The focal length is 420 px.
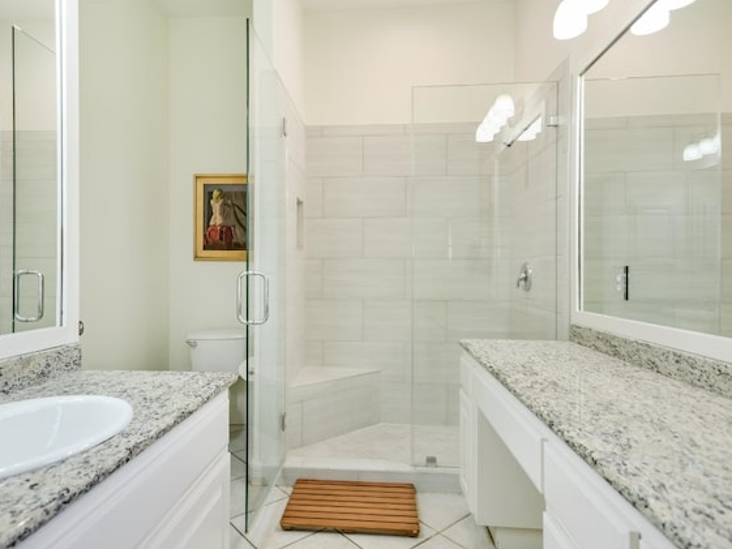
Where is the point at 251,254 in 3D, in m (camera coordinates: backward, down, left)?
(-1.68, -0.08, 0.46)

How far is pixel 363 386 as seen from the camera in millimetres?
2981

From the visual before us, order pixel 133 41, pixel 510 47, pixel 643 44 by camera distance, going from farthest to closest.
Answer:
pixel 510 47
pixel 133 41
pixel 643 44

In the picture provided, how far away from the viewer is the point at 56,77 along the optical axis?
48.7 inches

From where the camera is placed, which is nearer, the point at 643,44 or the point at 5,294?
the point at 5,294

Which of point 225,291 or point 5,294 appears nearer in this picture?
point 5,294

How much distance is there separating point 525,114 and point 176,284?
2.50 meters

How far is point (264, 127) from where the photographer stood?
2.01m

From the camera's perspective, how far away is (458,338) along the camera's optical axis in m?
2.73

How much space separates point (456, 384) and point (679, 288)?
1.60 meters

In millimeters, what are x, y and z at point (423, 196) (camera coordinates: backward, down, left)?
(-2704, -498, -362)

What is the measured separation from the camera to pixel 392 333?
3.11 metres

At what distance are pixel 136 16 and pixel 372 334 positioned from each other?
2.56m

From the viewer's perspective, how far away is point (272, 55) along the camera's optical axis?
2.25m

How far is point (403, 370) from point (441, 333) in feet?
1.69

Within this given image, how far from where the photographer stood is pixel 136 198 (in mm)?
2550

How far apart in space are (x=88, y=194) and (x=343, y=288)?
5.56 feet

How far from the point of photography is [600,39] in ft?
5.79

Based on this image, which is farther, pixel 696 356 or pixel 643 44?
pixel 643 44

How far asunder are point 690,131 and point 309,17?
272 cm

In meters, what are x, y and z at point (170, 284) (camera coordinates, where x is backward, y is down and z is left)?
(-2.92, 0.07, 1.38)

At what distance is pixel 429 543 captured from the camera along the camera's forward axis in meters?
1.83

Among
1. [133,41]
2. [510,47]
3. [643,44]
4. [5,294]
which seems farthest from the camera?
[510,47]
